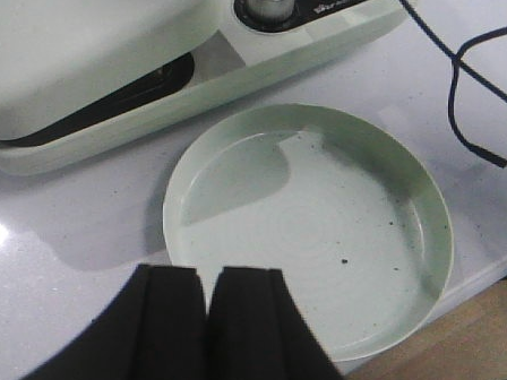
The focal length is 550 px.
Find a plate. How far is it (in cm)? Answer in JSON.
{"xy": [301, 189], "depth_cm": 38.6}
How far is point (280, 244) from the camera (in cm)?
36.3
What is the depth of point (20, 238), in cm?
36.4
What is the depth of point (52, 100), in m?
0.31
